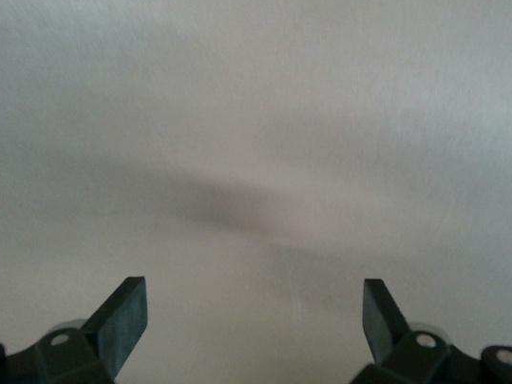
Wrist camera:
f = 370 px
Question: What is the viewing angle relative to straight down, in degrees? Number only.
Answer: 18

